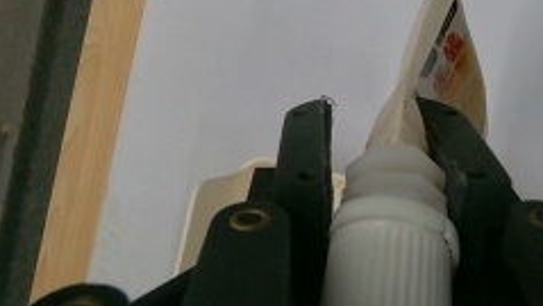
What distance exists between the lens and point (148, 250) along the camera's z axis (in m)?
0.438

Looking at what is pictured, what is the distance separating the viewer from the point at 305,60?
1.207ft

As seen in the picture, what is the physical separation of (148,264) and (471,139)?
387 mm

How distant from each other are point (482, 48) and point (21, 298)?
1.406m

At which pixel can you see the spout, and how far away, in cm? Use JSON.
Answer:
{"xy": [391, 171], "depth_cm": 8.6}

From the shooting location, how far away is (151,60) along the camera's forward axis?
435 mm

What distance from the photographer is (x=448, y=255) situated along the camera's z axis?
0.252 feet

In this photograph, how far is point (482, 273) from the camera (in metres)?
0.079

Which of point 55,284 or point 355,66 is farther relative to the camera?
point 55,284

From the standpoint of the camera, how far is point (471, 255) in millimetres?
79

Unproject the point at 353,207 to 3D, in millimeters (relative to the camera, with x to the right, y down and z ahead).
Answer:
(14, 9, 81)

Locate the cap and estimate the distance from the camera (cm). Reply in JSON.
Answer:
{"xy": [387, 293], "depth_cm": 7.1}

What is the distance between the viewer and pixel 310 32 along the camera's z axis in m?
0.366

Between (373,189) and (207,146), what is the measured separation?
0.334 meters

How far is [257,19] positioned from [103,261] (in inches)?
10.05

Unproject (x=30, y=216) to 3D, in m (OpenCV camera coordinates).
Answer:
(-0.624, 0.163, 1.370)

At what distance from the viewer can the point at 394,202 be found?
79 millimetres

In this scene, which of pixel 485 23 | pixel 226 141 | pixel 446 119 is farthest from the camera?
pixel 226 141
